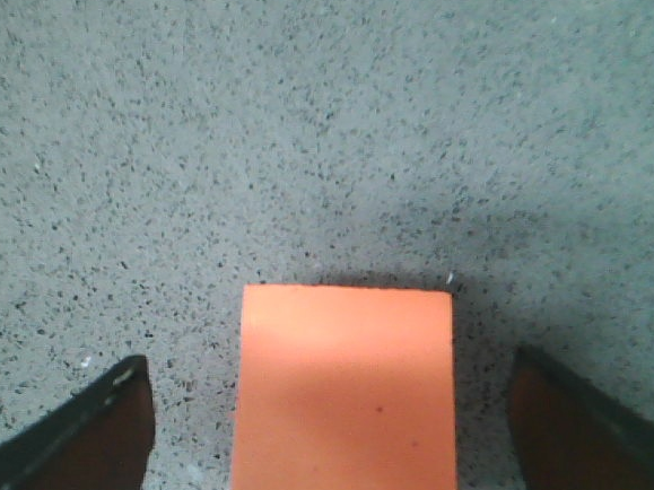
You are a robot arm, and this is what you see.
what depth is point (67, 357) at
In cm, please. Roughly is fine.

21

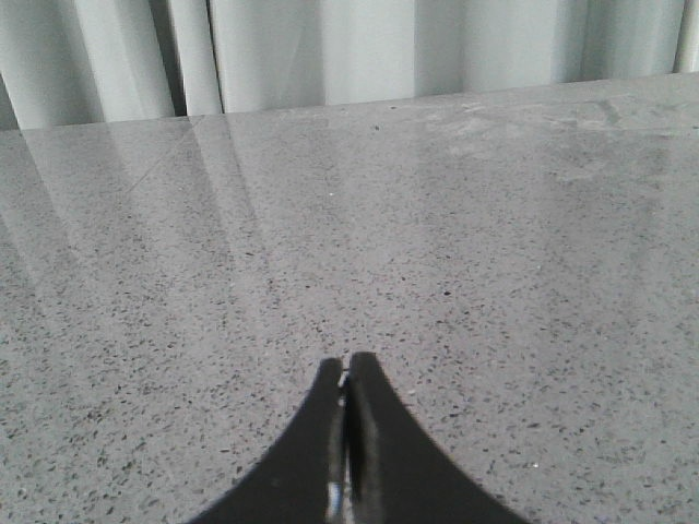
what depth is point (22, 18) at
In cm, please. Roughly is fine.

62

